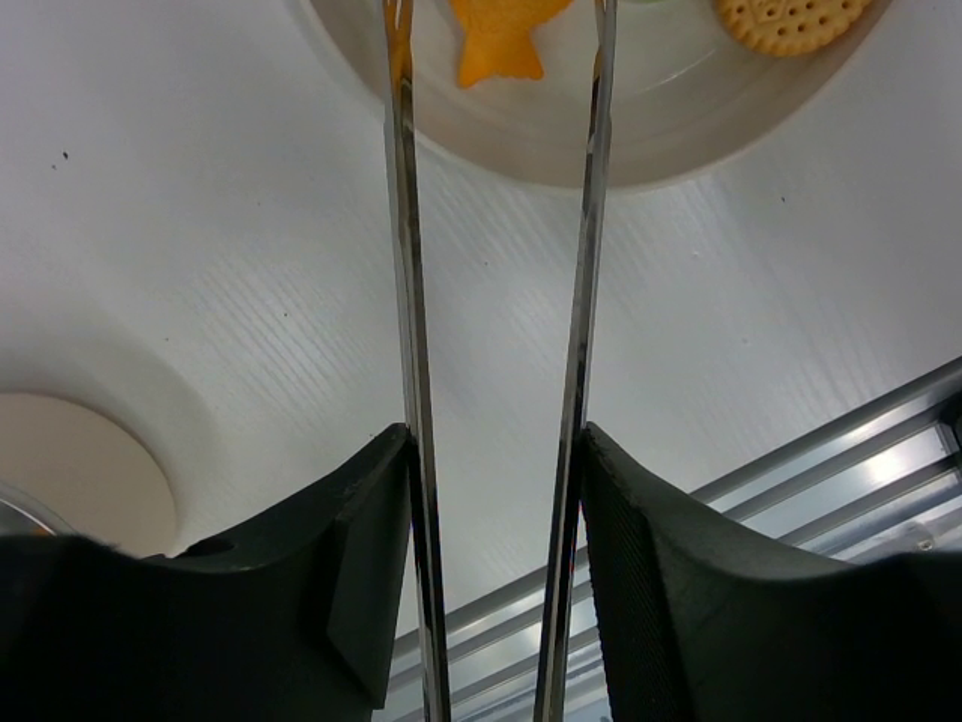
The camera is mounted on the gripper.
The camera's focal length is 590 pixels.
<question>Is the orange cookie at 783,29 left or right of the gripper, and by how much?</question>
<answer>Right: 90 millimetres</answer>
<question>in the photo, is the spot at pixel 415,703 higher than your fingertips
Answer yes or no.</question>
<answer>No</answer>
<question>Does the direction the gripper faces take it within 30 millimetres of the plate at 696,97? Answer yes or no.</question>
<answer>No</answer>
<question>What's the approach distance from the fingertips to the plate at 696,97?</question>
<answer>119 millimetres</answer>
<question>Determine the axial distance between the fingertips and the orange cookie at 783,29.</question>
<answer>116 millimetres</answer>
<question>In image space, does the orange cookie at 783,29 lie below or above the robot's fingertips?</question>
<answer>Above</answer>
